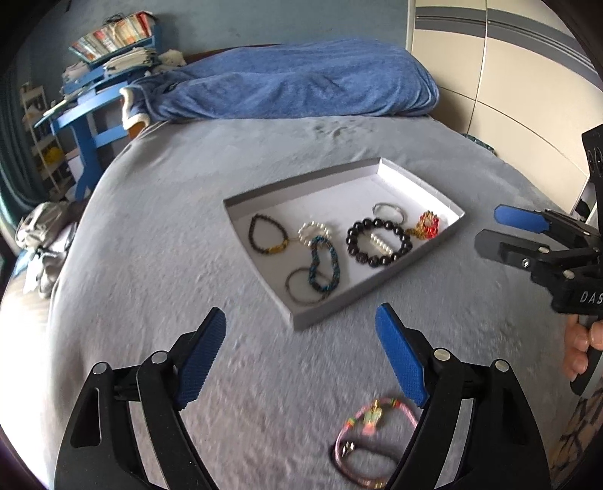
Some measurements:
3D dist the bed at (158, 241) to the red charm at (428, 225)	374 mm.
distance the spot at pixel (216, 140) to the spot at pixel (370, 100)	640 mm.
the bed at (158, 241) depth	276 mm.
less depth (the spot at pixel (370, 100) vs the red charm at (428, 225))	The red charm at (428, 225).
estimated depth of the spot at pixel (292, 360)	182 mm.
